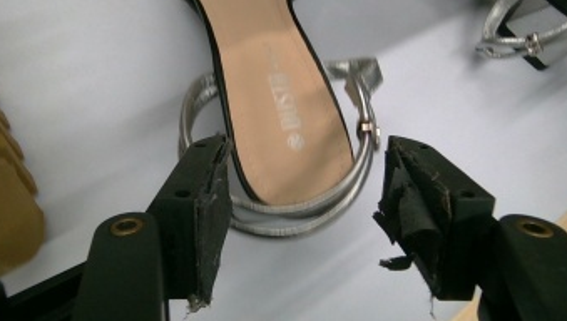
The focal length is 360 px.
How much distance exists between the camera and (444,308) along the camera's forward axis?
0.205 metres

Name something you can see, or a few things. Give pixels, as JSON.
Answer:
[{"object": "silver ankle strap", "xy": [291, 211]}]

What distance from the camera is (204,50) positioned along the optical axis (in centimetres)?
21.5

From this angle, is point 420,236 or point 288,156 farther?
point 288,156

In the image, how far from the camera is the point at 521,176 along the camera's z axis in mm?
243

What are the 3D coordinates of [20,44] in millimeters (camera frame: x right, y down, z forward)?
(-142, -63, 191)

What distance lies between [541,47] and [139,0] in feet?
0.818

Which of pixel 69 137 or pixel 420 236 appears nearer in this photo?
pixel 420 236

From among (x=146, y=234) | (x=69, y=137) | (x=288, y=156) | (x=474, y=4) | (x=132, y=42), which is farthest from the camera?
(x=474, y=4)

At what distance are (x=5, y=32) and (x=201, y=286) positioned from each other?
7.82 inches

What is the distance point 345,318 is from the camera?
0.191 m

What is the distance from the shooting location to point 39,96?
18.6cm

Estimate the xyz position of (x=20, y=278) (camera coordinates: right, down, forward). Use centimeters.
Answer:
(-11.9, 5.3, 16.3)

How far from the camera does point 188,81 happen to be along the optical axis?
20.8 centimetres

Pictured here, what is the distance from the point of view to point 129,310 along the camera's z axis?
53mm

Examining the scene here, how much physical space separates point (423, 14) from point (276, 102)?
16.6 centimetres

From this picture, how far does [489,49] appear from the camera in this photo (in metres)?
0.258

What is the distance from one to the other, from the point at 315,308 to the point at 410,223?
4.83 inches
